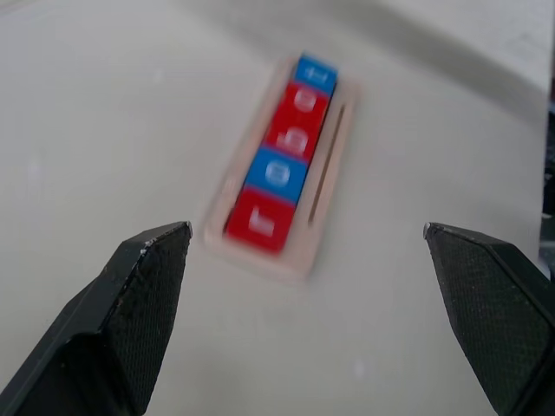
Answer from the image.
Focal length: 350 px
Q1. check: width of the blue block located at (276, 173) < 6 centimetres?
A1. yes

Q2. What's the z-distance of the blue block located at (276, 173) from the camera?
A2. about 18.8 centimetres

